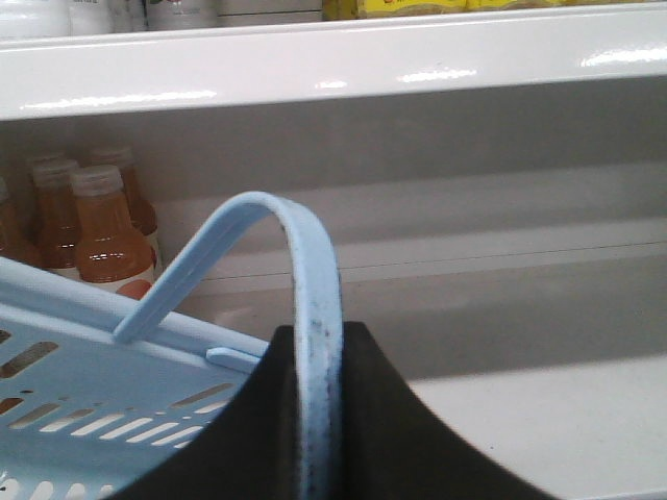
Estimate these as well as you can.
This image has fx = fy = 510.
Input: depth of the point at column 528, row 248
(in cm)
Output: Roughly 64.8 cm
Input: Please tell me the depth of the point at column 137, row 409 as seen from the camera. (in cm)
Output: Roughly 23.2 cm
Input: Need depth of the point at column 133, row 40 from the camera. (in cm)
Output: Roughly 21.4 cm
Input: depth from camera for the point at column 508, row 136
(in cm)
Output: Roughly 58.4 cm
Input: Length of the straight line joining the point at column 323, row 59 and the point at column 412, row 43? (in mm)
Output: Roughly 39 mm
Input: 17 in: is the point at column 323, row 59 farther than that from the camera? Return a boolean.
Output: False
